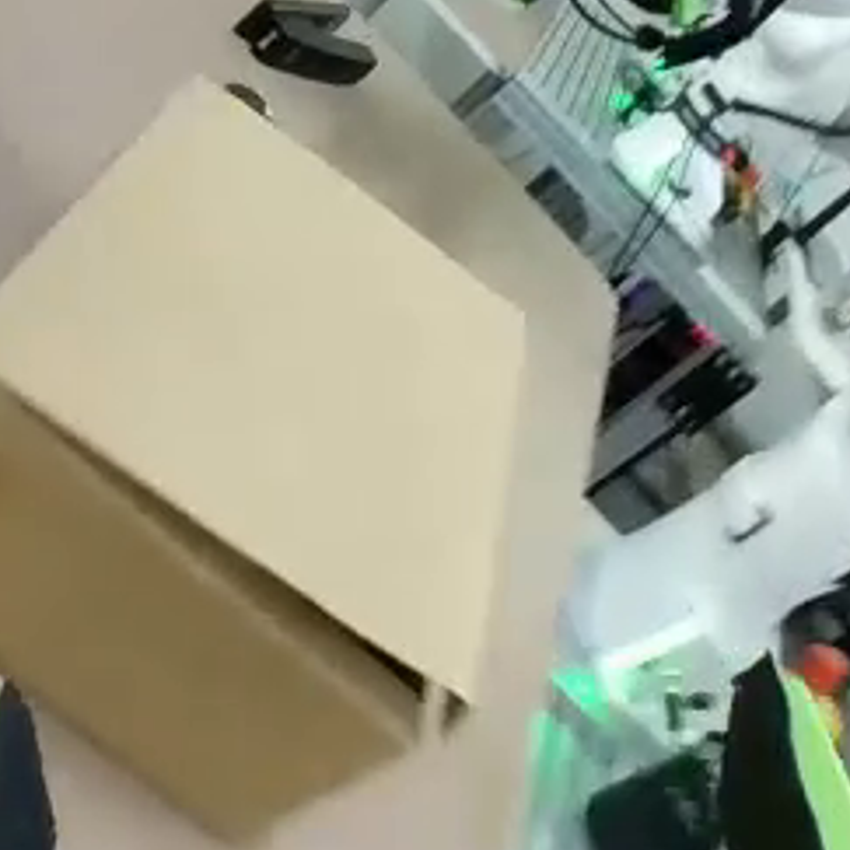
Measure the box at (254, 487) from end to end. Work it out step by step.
Physical size ~ 18.2 cm
Edge pixels: (3, 277), (476, 672)
Size in the image = sqrt((476 - 3)**2 + (672 - 277)**2) = 616 px
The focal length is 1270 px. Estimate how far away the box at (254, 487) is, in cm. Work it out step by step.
Distance = focal length * physical size / size in the image = 1270 * 18.2 / 616 = 37.5 cm
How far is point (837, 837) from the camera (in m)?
0.104
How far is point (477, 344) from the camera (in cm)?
50.8
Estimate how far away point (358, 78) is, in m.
0.872
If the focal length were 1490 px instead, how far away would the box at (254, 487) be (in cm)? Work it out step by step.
Distance = focal length * physical size / size in the image = 1490 * 18.2 / 616 = 44.0 cm
